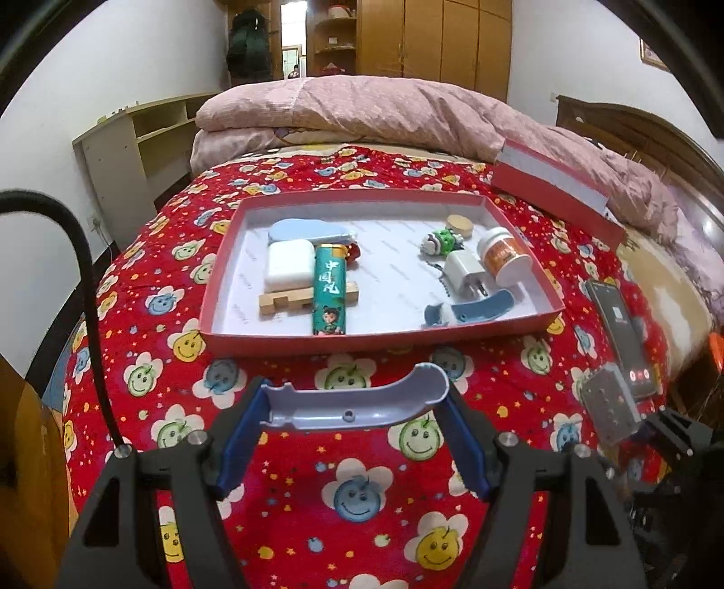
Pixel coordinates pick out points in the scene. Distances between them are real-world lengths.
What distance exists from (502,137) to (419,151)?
273 millimetres

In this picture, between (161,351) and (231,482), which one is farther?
(161,351)

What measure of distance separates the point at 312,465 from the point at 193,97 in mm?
1876

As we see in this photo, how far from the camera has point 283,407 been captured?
111 millimetres

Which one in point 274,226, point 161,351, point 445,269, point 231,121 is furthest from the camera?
point 231,121

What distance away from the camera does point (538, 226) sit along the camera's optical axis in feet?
1.053

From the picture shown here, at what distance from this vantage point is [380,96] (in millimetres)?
609

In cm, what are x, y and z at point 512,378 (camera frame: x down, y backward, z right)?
(5.1, -17.8, 12.1)

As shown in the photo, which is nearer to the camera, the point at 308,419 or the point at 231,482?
the point at 231,482

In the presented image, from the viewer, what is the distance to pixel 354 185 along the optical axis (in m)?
0.350

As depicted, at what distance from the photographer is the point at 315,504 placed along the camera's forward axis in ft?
0.420

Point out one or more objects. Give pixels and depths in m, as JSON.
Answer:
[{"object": "white case", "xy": [288, 267], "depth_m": 0.208}, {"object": "curved pale lavender plastic shell", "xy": [357, 400], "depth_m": 0.112}, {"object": "red tray", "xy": [289, 346], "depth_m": 0.170}, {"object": "white jar", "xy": [502, 260], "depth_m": 0.208}, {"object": "white plug", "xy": [463, 271], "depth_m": 0.209}, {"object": "green tube", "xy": [330, 292], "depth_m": 0.194}]

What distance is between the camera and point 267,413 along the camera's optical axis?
0.106 meters

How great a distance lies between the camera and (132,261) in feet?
0.823

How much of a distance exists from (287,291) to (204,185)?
36.9 cm

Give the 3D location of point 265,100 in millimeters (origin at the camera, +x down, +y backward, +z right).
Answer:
(-566, -569, -231)

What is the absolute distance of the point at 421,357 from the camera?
0.189 m

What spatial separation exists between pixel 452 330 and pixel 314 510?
0.456 feet
